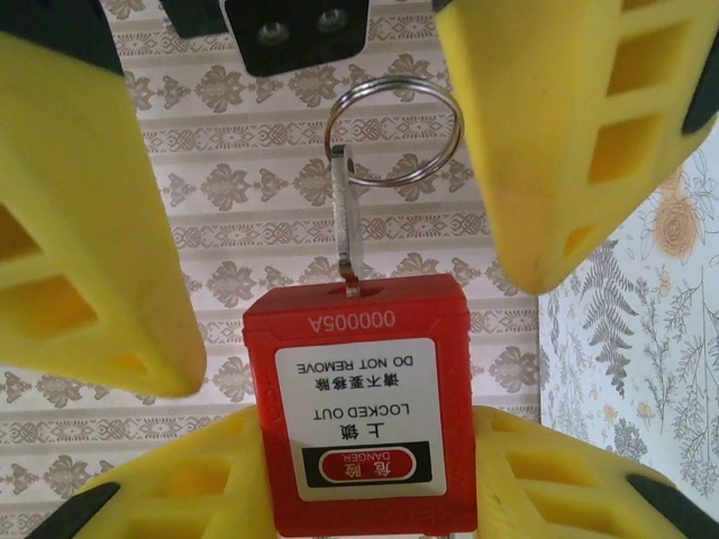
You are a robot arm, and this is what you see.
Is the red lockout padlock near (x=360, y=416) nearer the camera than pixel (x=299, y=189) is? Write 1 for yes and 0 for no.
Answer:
1
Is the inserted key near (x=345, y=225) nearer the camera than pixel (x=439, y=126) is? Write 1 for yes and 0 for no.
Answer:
1
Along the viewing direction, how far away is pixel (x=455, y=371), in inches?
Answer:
2.9 in
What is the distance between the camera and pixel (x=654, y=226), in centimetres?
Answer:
33.2 cm
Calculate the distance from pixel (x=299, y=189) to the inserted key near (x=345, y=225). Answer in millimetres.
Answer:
566 mm
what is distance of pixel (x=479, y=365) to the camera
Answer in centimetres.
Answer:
63.5 cm
